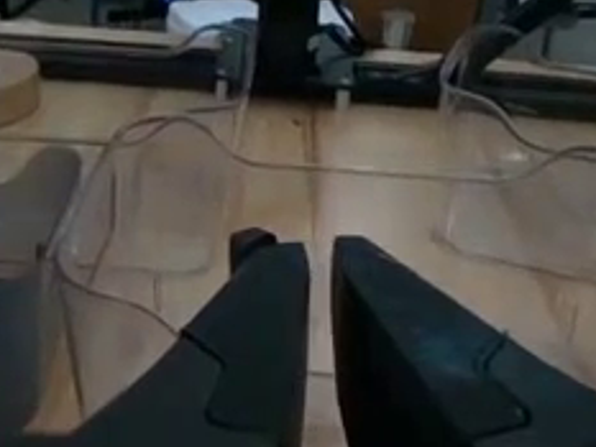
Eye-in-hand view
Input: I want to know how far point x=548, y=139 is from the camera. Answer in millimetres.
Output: That's 717 mm.
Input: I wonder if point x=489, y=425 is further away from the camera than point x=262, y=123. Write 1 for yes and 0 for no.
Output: 0
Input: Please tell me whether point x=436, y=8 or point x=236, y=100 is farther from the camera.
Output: The more distant is point x=436, y=8.
